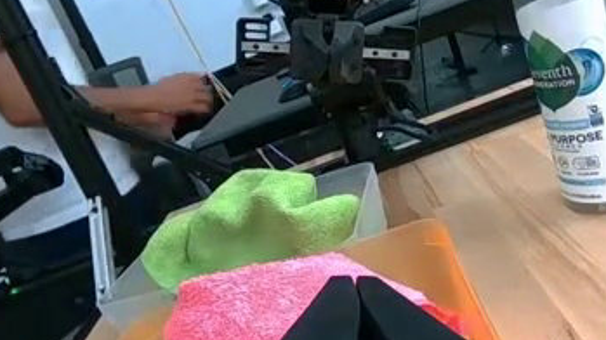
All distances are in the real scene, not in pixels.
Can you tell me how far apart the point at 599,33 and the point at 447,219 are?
0.226 metres

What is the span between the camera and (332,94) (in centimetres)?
72.6

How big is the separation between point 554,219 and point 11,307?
2.664ft

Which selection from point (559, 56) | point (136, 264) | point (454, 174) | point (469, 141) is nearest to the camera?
point (559, 56)

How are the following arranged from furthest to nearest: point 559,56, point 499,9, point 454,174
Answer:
point 499,9
point 454,174
point 559,56

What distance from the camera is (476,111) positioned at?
81.6 centimetres

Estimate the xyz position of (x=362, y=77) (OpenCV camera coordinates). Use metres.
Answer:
(0.065, -0.101, 0.625)

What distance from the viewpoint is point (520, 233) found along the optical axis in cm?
48.9

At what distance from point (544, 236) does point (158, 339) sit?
329mm

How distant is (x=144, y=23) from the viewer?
3.373m

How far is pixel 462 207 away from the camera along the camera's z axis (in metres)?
0.580

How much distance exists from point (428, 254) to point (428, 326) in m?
0.344

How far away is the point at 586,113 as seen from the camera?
0.436m

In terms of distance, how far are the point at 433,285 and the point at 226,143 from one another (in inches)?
32.41

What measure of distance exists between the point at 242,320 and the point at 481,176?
39.9 centimetres

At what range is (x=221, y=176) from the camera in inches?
31.20

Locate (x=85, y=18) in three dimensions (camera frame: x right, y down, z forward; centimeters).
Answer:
(-124.6, -87.0, 331.0)

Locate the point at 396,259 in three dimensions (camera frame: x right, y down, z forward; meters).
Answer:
(0.071, 0.068, 0.425)

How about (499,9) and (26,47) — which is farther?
(499,9)

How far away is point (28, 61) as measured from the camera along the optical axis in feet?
2.401

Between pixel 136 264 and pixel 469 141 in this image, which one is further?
pixel 469 141

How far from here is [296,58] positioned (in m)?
0.565
